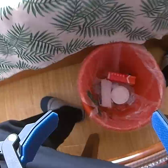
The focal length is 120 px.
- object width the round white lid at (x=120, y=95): 92 mm
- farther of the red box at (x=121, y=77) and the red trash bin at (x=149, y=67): The red box
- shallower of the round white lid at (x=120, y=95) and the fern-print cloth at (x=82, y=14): The fern-print cloth
